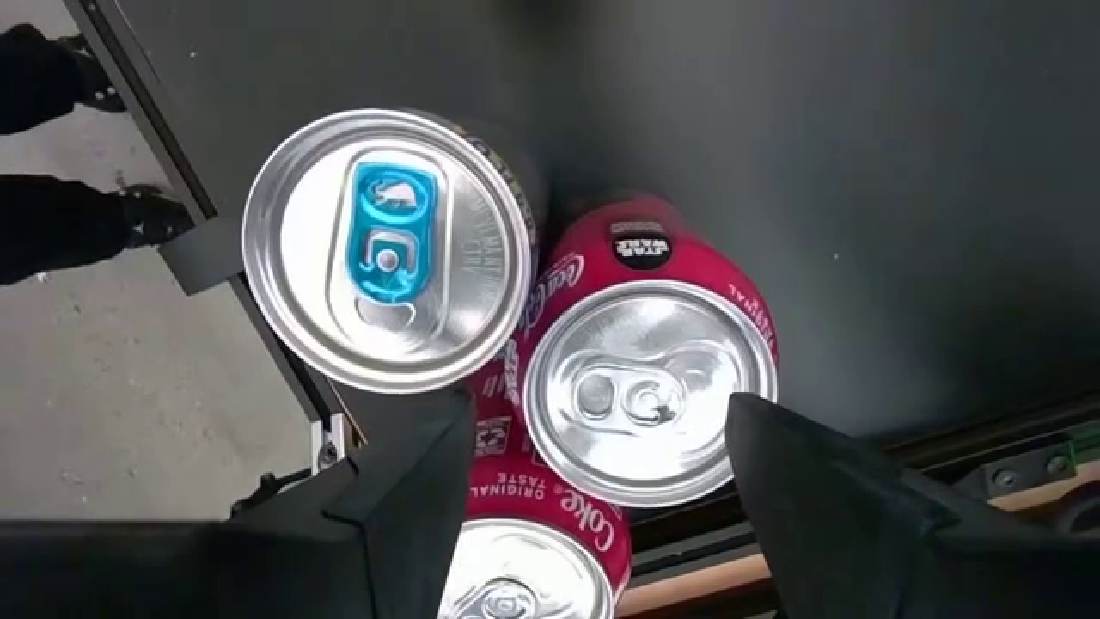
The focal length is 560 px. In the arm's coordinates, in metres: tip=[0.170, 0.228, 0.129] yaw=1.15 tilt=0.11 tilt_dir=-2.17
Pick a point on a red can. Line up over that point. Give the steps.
Red can: pixel (650, 399)
Where the gripper would land: (604, 376)
Gap right in the picture ≈ 0.010 m
Gap up in the picture ≈ -0.006 m
Picture right, in the arm's axes = (cos(yaw), sin(yaw)) = (cos(1.15), sin(1.15)) = (0.408, 0.913)
Picture up, in the arm's axes = (-sin(yaw), cos(yaw)) = (-0.913, 0.408)
Move = gap right × picture right + gap up × picture up = 0.010 × (0.408, 0.913) + (-0.006) × (-0.913, 0.408) = (0.010, 0.007) m
Target = tip + move = (0.170, 0.228) + (0.010, 0.007) = (0.180, 0.235) m
Length of the move = √(0.010² + 0.007²) = 0.012 m
Lined up to begin with (within 0.02 m)? 0.012 < 0.02, so yes
